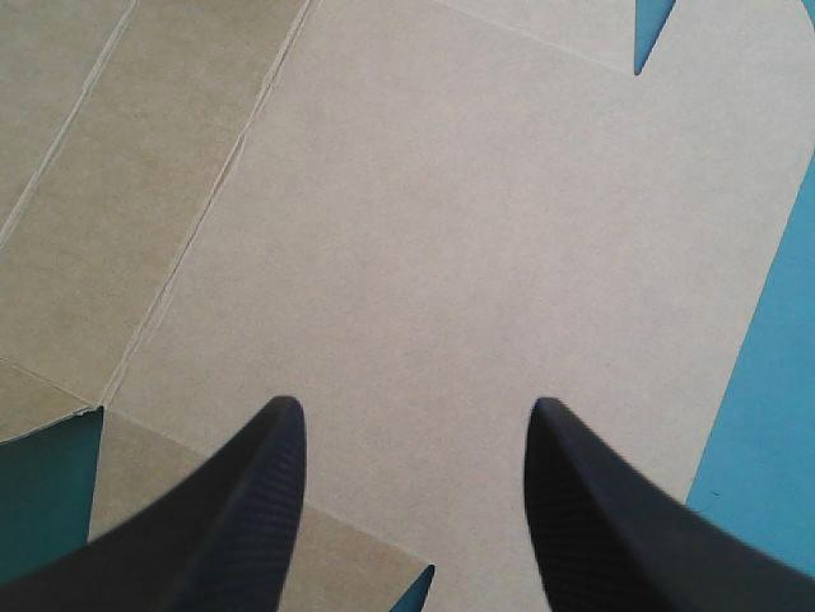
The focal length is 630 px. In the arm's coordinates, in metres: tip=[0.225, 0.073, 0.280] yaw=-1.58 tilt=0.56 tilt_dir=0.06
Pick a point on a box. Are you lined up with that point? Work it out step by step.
Box: at (446, 217)
Where the gripper would land: (422, 415)
Error right in the picture ≈ 0.011 m
Error up in the picture ≈ 0.104 m
Picture right, in the arm's axes = (cos(yaw), sin(yaw)) = (cos(-1.58), sin(-1.58)) = (-0.009, -1.000)
Picture up, in the arm's axes = (-sin(yaw), cos(yaw)) = (1.000, -0.009)
Move = error right × picture right + error up × picture up = 0.011 × (-0.009, -1.000) + 0.104 × (1.000, -0.009) = (0.104, -0.012) m
Goal = tip + move = (0.225, 0.073) + (0.104, -0.012) = (0.329, 0.061) m
Distance to move = √(0.104² + (-0.012)²) = 0.105 m
Lined up (within 0.02 m)? 0.105 ≥ 0.02, so no
